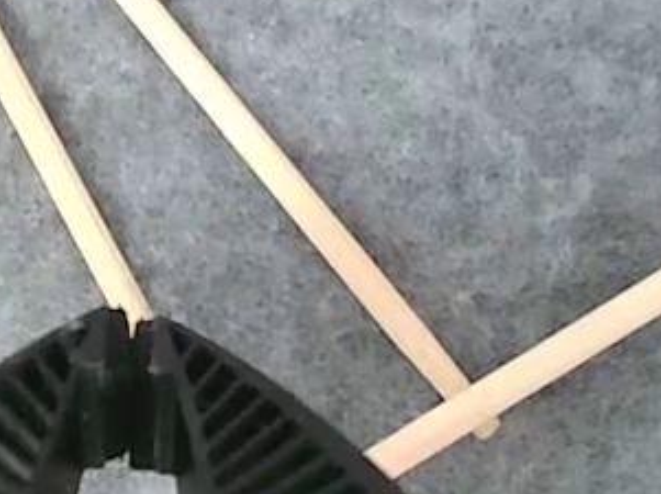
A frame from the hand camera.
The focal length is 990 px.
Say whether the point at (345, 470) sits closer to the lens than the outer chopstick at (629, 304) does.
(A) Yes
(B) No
A

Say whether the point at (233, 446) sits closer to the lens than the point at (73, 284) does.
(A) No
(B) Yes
B

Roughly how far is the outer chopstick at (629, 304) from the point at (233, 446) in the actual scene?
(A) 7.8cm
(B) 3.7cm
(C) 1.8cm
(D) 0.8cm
A

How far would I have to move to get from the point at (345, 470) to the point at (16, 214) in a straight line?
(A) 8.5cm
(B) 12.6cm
A

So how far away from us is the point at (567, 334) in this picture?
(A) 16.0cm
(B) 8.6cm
A

